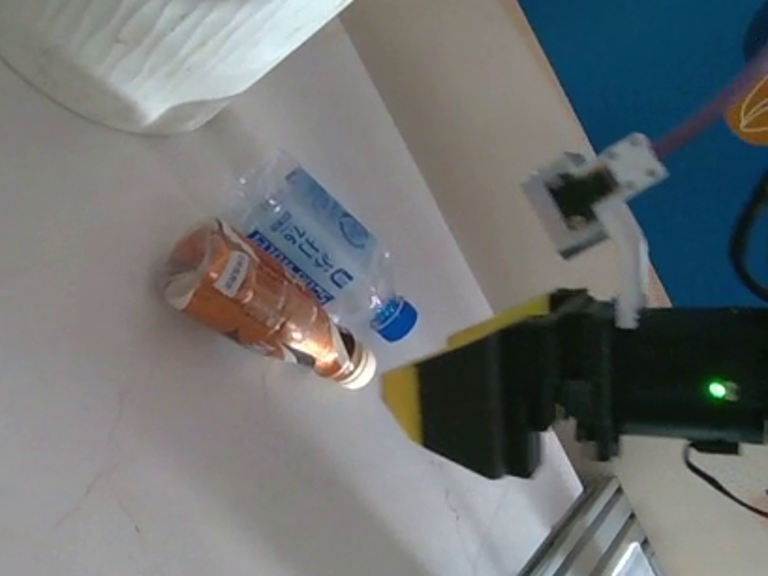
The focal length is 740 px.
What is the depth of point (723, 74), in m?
0.60
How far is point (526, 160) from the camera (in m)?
0.72
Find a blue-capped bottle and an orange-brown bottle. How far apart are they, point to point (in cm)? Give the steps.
Blue-capped bottle: at (290, 214), depth ≈ 48.2 cm
Orange-brown bottle: at (222, 280), depth ≈ 42.2 cm
Gap across the image ≈ 6.2 cm
Depth gap = 48.2 − 42.2 = 6.0 cm
Straight-line distance = √(gap across the image² + depth gap²) = √(6.2² + 6.0²) = 8.6 cm
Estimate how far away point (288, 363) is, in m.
0.51
